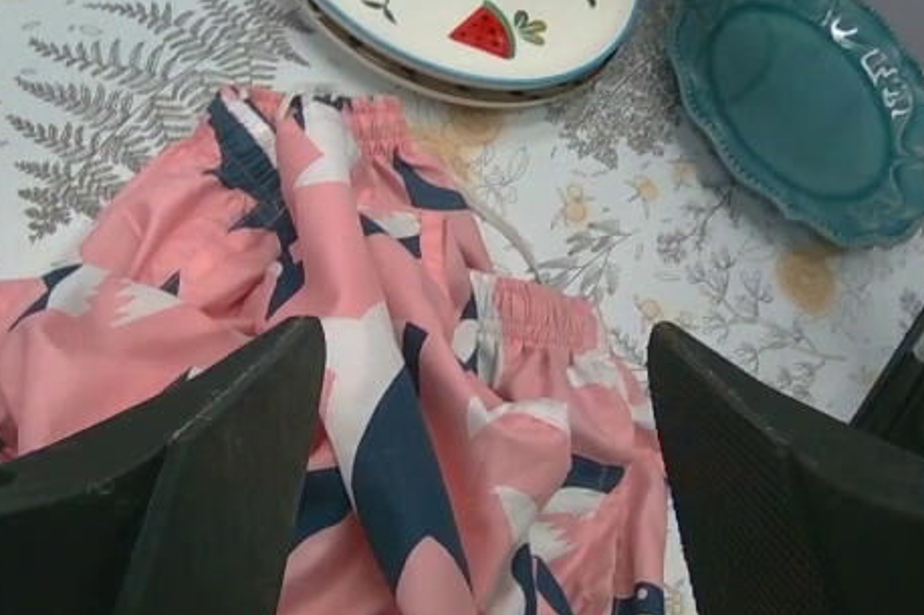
Which side should I shove the plate near column 805, row 93 from, left or right, so it slides out of the frame across the more distant side edge?

Right.

Does the plate near column 805, row 93 fall inside the right half of the frame?

Yes.

